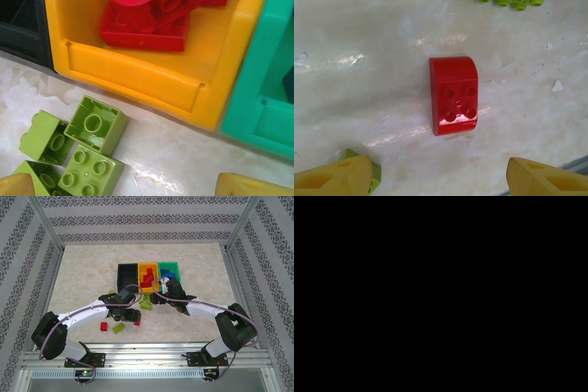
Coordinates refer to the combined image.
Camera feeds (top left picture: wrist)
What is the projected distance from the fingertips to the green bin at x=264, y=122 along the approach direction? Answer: 3.4 cm
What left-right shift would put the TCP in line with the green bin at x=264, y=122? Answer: 6.9 cm to the right
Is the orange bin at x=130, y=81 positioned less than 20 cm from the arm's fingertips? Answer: yes
